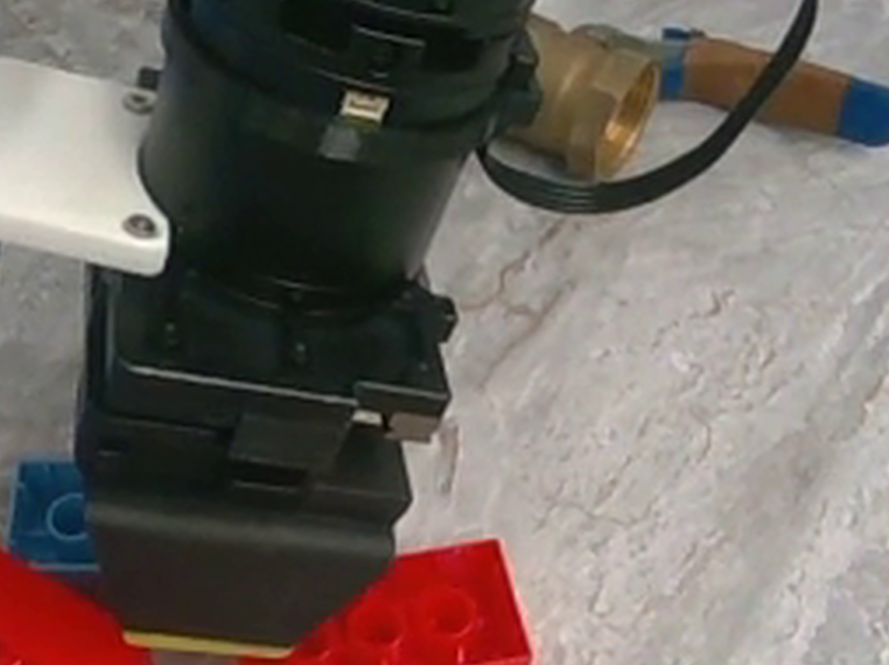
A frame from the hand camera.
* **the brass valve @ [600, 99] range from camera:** 15.2 in
